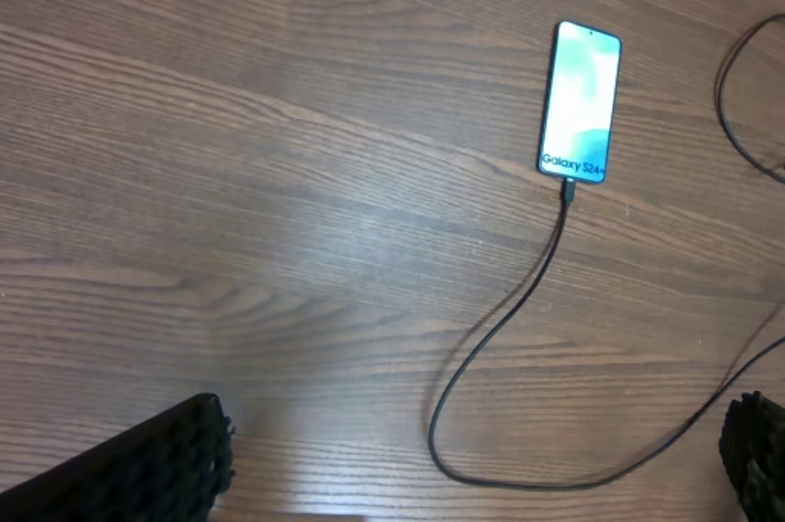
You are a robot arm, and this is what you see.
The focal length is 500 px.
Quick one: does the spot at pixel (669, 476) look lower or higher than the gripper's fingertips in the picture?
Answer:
The spot at pixel (669, 476) is lower in the picture.
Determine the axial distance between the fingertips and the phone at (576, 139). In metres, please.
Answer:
It's 0.425 m.
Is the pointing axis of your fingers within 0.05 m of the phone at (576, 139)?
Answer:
No
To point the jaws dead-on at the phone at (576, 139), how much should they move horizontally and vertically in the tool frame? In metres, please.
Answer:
Go 0.109 m right and 0.049 m down.
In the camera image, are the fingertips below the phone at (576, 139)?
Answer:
Yes.
